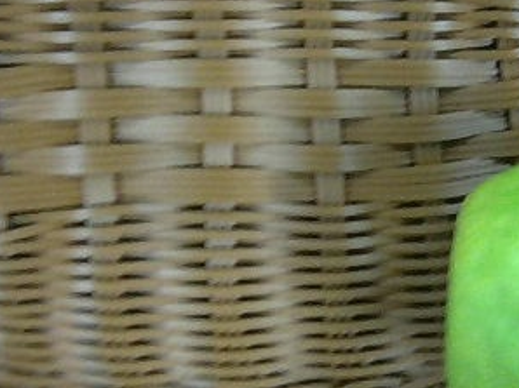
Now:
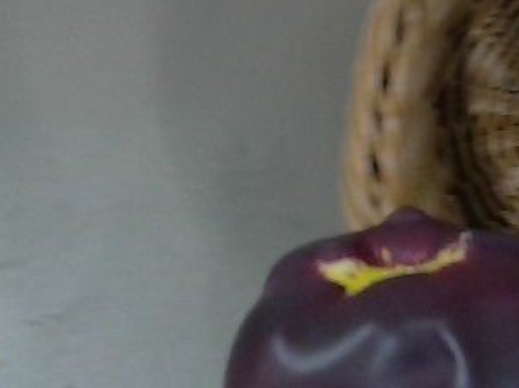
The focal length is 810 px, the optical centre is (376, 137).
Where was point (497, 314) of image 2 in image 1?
out of view
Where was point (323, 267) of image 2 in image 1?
out of view
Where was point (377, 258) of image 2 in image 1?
out of view
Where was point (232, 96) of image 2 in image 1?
out of view
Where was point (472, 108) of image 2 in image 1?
out of view
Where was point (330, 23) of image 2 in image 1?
out of view
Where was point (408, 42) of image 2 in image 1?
out of view
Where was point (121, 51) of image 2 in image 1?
out of view
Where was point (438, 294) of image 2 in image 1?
out of view
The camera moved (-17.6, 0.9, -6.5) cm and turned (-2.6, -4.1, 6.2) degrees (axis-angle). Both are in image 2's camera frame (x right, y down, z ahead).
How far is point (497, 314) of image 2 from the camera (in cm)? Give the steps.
Match in image 1: out of view, so can't triangulate
Estimated depth ≈ 13.9 cm
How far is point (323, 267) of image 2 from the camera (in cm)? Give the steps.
Match in image 1: out of view, so can't triangulate
Estimated depth ≈ 15.1 cm
